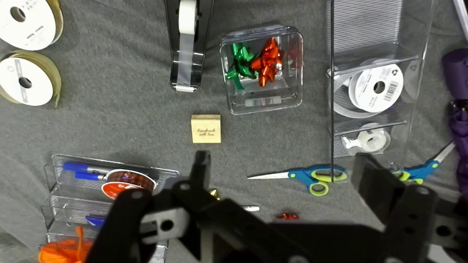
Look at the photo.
1. Compare the white spool @ <369, 91> with the tape roll @ <365, 137>: which one is closer to the camera?
the white spool
2. How far should the jaws open to grab the white spool @ <369, 91>?
89 mm
3. distance from the white spool @ <369, 91> to the tape roll @ <365, 137>?
108 mm
